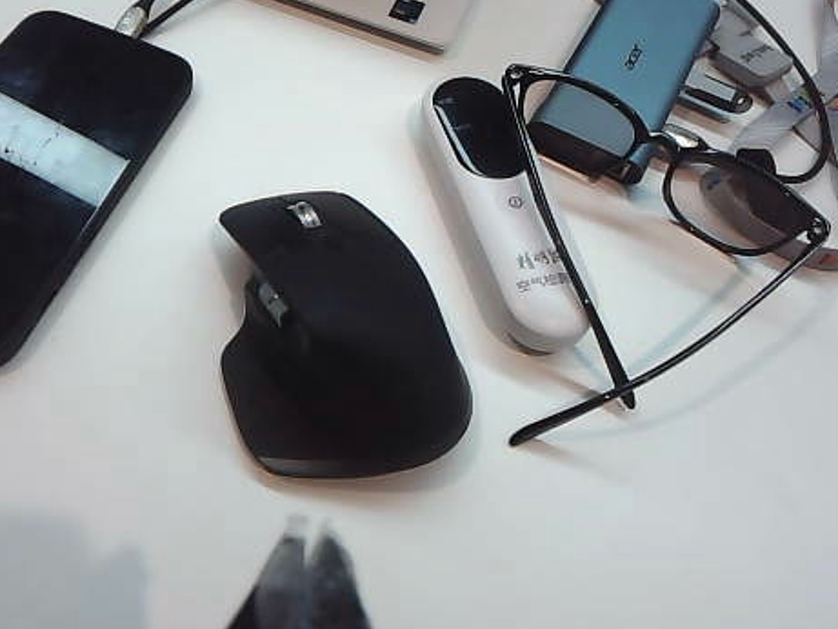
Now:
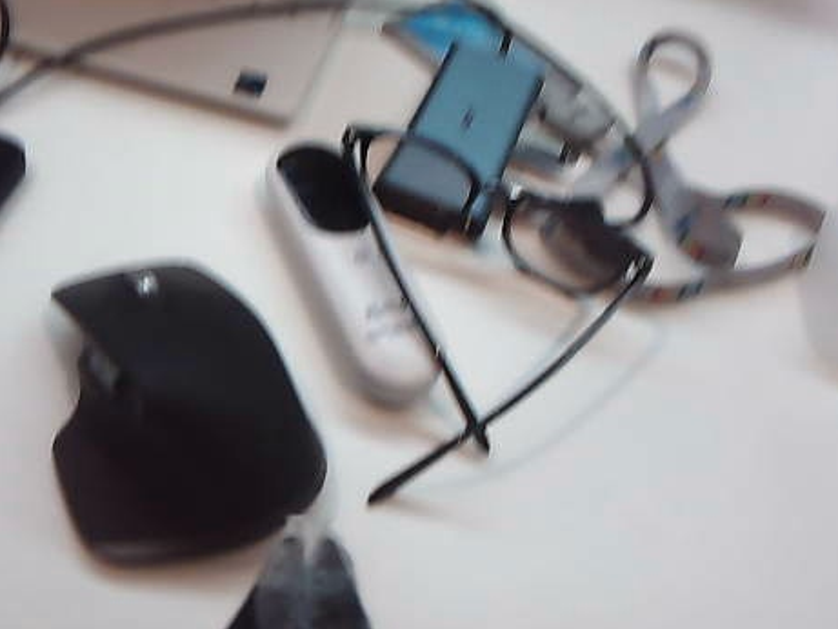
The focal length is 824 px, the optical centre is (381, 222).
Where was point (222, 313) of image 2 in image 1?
[381, 251]
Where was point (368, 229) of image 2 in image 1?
[524, 174]
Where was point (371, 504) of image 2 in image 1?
[513, 443]
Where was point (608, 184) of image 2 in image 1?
[780, 136]
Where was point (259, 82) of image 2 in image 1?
[415, 8]
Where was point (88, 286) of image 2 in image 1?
[252, 213]
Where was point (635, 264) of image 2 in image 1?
[808, 233]
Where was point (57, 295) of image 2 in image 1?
[225, 222]
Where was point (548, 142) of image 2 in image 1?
[718, 85]
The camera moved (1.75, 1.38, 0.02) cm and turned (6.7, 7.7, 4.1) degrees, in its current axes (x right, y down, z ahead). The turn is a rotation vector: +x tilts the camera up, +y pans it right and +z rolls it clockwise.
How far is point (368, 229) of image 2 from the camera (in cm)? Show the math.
In image 1: (524, 174)
Lens distortion: small
Corrected for the turn = (524, 174) rotated by (-6.7, -7.7, -4.1) degrees = (411, 264)
Parallax in x = 411 - 368 = 43 px
Pixels from centre = 411 - 381 = 30 px
Depth = (focal length * move right - pixels from centre * move ahead) / parallax = (824 * 1.75 - 30 * 0.02) / 43 = (1442 - 0.6) / 43 = 1441.4 / 43 = 33.5 cm
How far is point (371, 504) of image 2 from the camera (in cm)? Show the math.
In image 1: (513, 443)
Lens distortion: small
Corrected for the turn = (513, 443) rotated by (-6.7, -7.7, -4.1) degrees = (423, 540)
Parallax in x = 423 - 371 = 52 px
Pixels from centre = 423 - 381 = 42 px
Depth = (focal length * move right - pixels from centre * move ahead) / parallax = (824 * 1.75 - 42 * 0.02) / 52 = (1442 - 0.84) / 52 = 1441.16 / 52 = 27.7 cm
